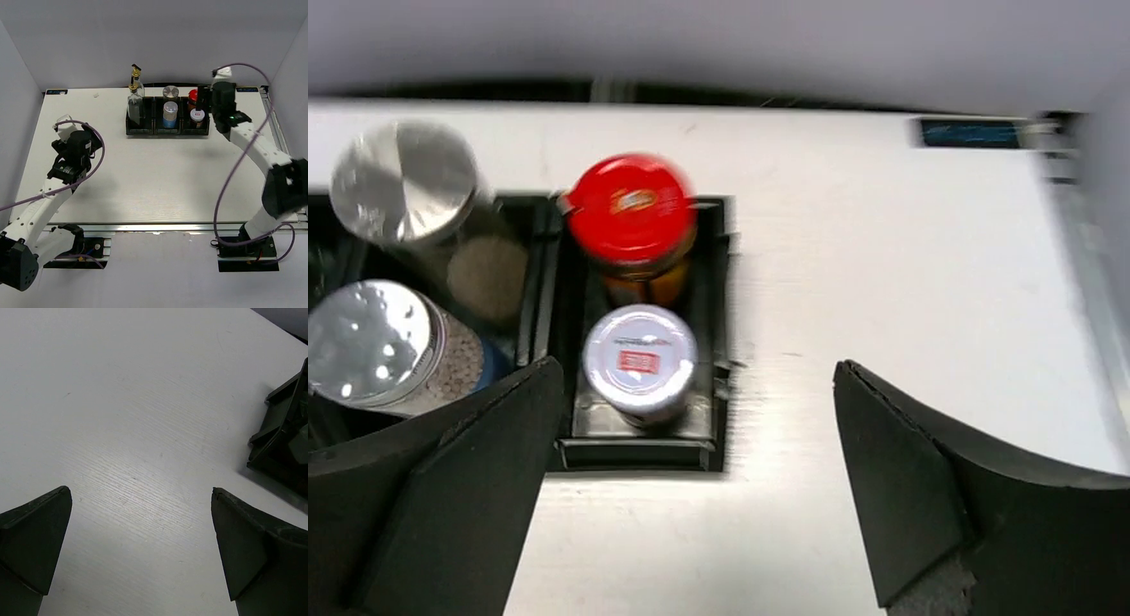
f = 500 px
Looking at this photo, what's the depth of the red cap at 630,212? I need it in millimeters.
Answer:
257 mm
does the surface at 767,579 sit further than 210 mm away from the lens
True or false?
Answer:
true
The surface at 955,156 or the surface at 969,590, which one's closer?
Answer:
the surface at 969,590
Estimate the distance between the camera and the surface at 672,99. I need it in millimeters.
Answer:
472 mm
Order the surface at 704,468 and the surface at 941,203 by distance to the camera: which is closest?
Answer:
the surface at 704,468
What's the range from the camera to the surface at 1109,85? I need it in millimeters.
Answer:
449 mm
